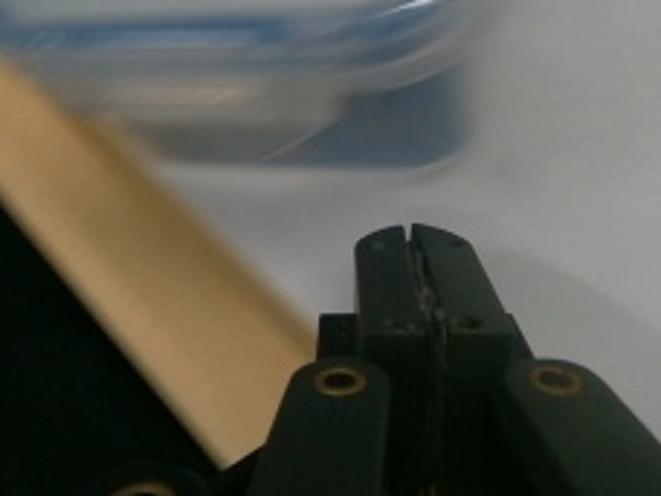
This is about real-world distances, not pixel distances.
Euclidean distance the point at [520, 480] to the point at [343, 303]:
69 millimeters
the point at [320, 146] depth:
154 millimeters
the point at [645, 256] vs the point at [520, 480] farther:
The point at [645, 256]
